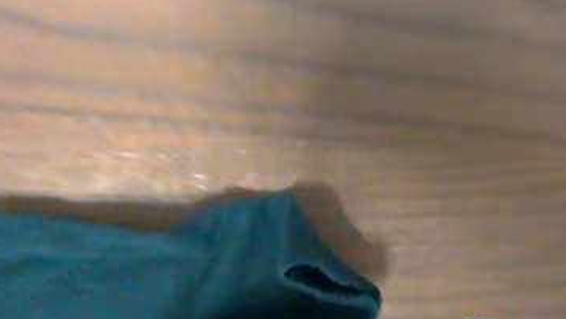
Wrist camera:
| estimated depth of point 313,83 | 20 cm |
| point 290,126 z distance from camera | 20 cm |
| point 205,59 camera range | 20 cm |
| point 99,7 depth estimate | 20 cm |
